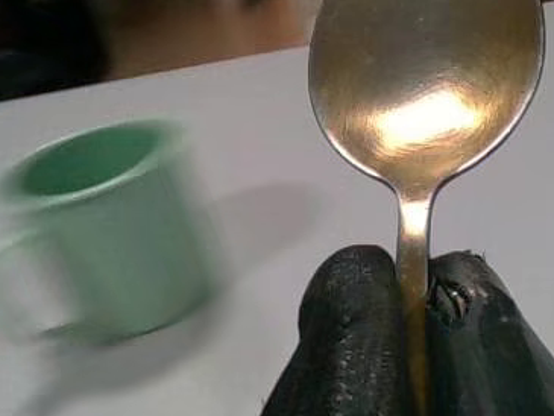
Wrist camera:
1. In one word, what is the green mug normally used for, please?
Drinking
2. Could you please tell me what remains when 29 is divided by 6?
A remainder of 5
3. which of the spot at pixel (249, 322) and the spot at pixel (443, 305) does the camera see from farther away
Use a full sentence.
Given the spot at pixel (249, 322) and the spot at pixel (443, 305), the farther one from the lens is the spot at pixel (249, 322).
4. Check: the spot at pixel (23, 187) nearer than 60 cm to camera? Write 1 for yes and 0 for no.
1
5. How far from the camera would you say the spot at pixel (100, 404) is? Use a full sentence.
Measured from the camera, the spot at pixel (100, 404) is 26.5 cm away.
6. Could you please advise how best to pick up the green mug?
Grip it gently by its handle or around its sides, and keep it upright in case there is something inside.
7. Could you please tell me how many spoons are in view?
There is one spoon in view.
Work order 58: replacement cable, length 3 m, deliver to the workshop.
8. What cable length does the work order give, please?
3 m
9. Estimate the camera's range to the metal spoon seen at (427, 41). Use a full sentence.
From where the picture was taken, the metal spoon seen at (427, 41) is about 11.6 cm away.
